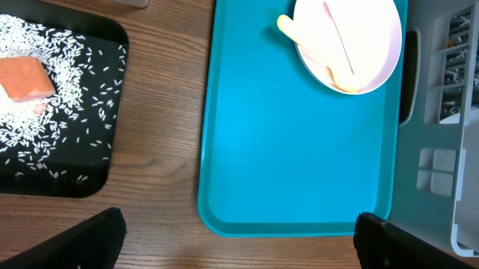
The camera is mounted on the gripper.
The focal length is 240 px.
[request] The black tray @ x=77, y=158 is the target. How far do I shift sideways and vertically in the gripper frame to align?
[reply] Left by 7.2 inches and down by 2.8 inches
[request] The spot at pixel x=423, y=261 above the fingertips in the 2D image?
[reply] No
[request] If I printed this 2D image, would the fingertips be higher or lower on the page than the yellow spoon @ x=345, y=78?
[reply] Lower
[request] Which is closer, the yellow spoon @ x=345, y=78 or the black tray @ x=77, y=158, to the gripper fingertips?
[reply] The black tray
